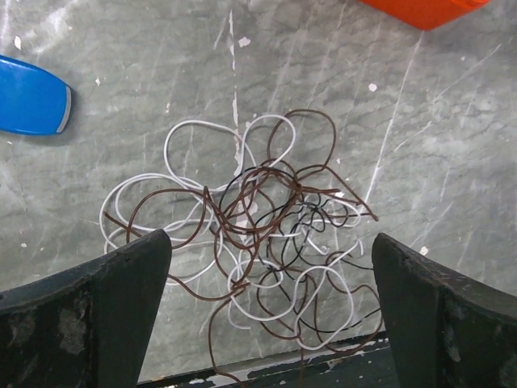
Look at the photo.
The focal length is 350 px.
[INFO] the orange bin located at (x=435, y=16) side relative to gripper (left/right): right
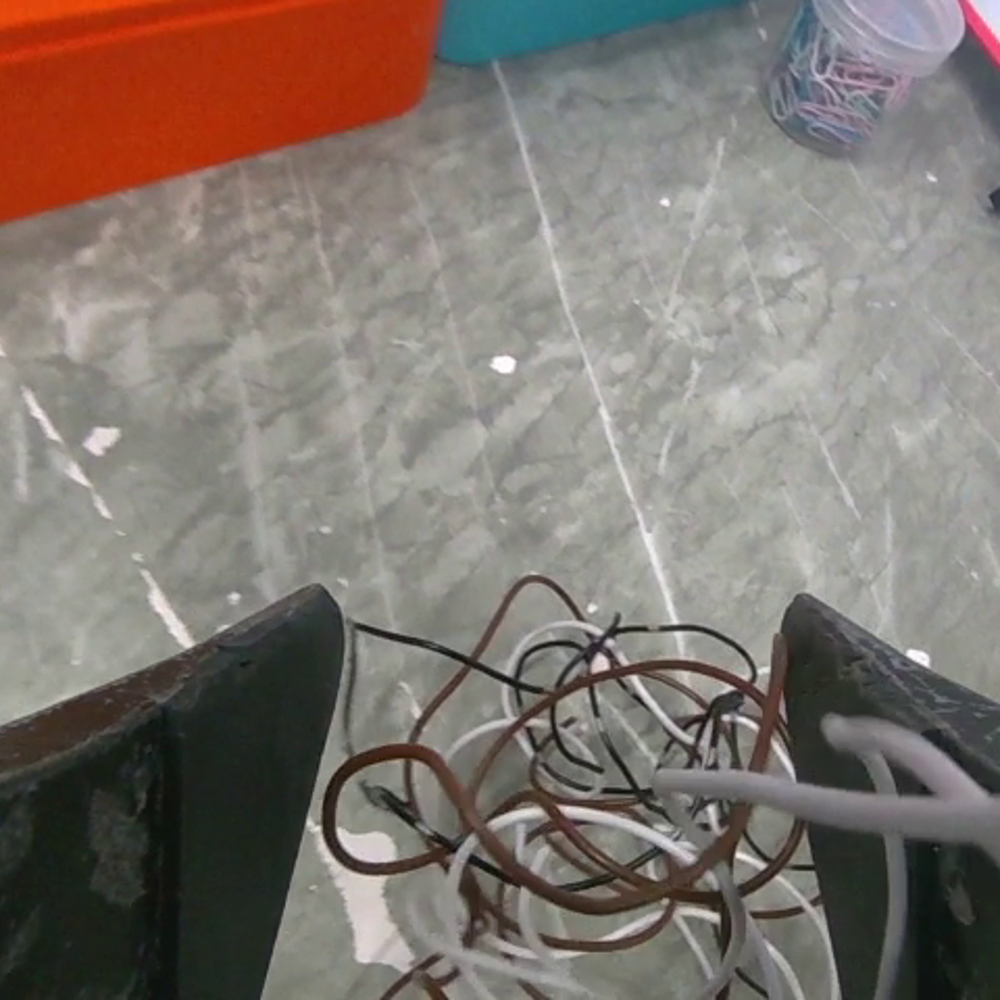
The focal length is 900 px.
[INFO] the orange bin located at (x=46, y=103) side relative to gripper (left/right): left
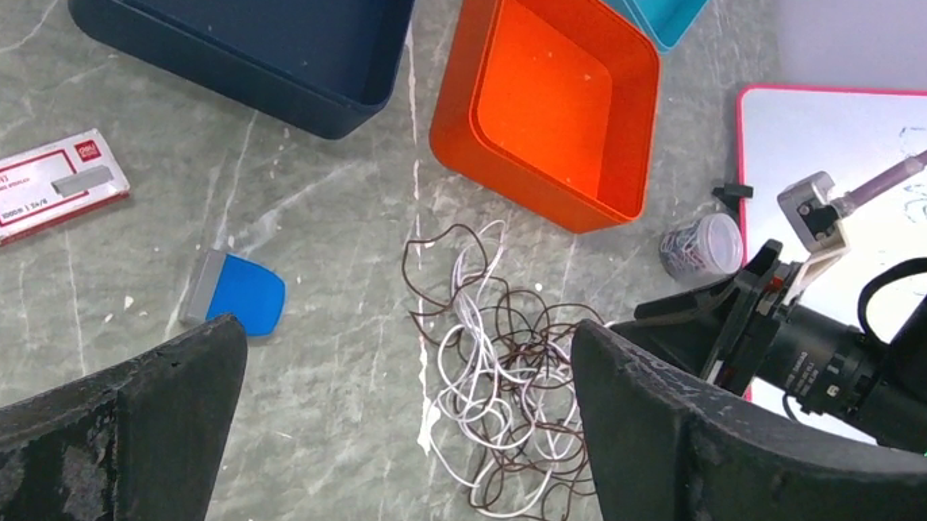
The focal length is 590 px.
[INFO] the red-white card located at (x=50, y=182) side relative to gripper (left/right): left
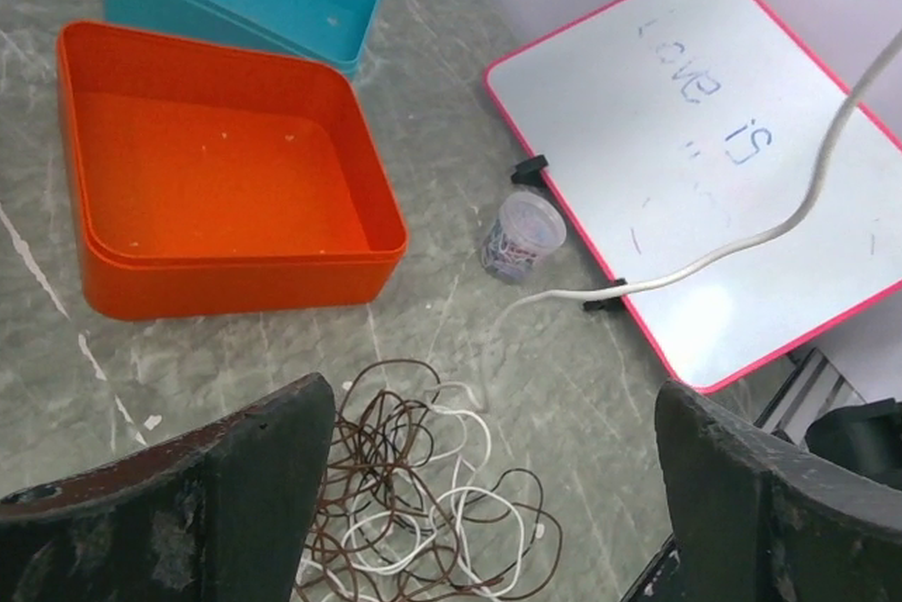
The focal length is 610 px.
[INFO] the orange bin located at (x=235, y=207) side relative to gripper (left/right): left
